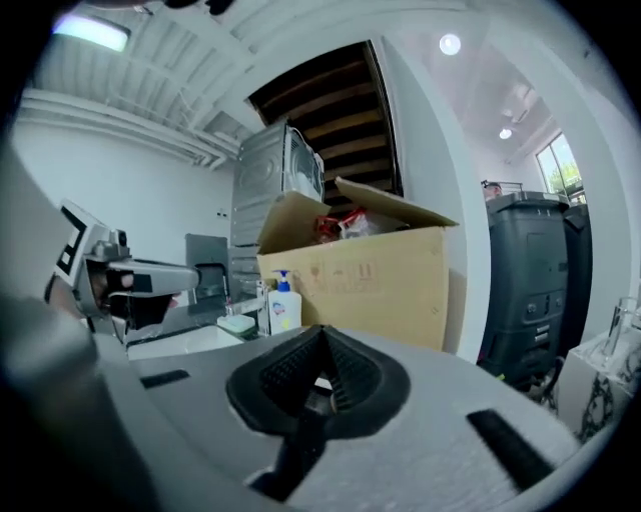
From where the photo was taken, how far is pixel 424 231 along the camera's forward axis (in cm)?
25.4

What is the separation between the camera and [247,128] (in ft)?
5.192

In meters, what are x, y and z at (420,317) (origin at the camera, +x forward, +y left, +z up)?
(0.275, -0.208, -0.139)

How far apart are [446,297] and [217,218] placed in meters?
2.841

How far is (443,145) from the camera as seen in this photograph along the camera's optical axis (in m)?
0.440

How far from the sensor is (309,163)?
1.059 m

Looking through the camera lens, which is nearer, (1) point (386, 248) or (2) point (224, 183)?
(1) point (386, 248)

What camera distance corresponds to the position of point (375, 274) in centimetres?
30.5

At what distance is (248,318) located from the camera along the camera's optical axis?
18.82 inches

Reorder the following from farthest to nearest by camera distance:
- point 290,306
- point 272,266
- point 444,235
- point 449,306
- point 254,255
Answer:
point 254,255, point 449,306, point 272,266, point 290,306, point 444,235

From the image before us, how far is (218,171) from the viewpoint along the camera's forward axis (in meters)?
2.140

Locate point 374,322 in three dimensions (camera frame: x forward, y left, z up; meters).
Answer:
(0.317, -0.118, -0.161)

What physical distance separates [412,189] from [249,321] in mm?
1679

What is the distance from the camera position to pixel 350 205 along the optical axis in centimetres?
225.5

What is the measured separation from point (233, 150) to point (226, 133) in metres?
0.264

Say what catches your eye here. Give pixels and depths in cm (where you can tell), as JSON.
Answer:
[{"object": "open cardboard box", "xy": [386, 272], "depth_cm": 29.5}, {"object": "soap bottle", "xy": [284, 306], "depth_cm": 34.8}, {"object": "dark bin", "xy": [537, 284]}]

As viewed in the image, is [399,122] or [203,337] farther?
[399,122]

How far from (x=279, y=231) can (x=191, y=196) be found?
2287 millimetres
